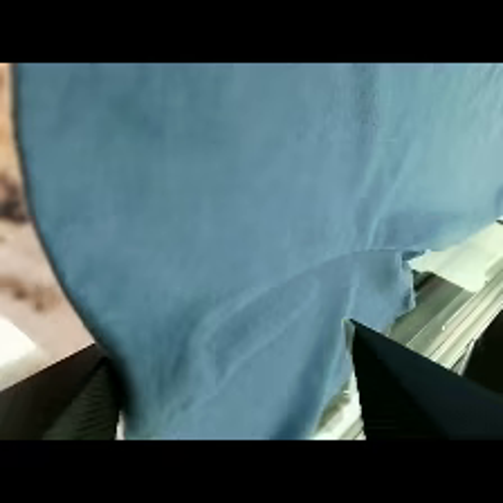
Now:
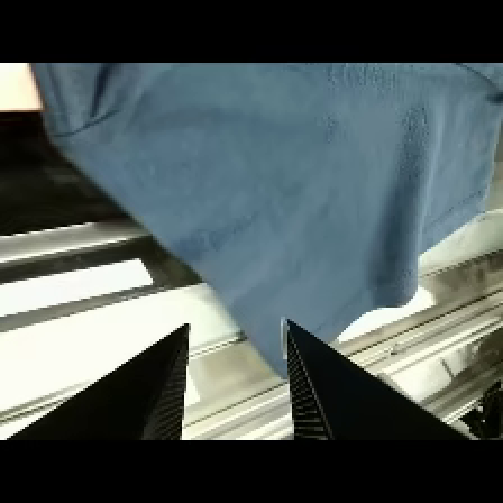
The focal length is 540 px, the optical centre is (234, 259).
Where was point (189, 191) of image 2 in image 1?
out of view
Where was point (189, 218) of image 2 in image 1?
out of view
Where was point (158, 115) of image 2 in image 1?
out of view
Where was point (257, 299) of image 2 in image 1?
out of view
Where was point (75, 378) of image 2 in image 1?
out of view
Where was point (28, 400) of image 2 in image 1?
out of view
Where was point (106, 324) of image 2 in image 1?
out of view
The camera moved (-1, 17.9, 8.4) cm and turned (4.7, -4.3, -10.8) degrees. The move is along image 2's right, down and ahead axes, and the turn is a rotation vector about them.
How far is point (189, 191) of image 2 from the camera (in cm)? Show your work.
In image 1: out of view, so can't triangulate
Depth by eye ≈ 19.2 cm
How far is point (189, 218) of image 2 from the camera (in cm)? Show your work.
In image 1: out of view, so can't triangulate
Depth by eye ≈ 19.9 cm
